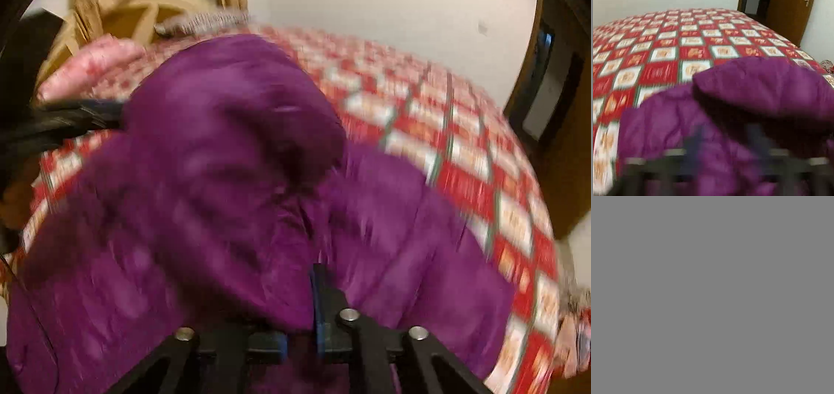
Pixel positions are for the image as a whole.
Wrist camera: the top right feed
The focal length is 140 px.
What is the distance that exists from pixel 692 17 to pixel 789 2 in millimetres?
2134

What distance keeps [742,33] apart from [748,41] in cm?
9.8

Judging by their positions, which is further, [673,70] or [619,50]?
[619,50]

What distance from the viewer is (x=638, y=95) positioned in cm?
28.0

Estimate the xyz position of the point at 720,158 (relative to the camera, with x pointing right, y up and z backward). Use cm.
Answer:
(0.8, -8.2, -17.4)

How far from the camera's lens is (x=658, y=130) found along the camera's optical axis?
19.0cm

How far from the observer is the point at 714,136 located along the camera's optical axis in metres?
0.20

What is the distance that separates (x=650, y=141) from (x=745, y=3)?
4276 millimetres

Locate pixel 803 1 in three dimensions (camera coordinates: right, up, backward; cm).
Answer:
(143.8, 158.0, -146.5)

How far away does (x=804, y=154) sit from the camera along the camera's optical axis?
176 millimetres

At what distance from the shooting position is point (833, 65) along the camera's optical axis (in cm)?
127.1

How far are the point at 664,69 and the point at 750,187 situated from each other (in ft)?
1.09

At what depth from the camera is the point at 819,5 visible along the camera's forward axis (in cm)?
126.4

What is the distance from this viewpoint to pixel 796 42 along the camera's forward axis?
1.94 metres

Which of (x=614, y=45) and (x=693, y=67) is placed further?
(x=614, y=45)

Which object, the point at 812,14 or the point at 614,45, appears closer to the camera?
the point at 614,45

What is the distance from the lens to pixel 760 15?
3.58 m
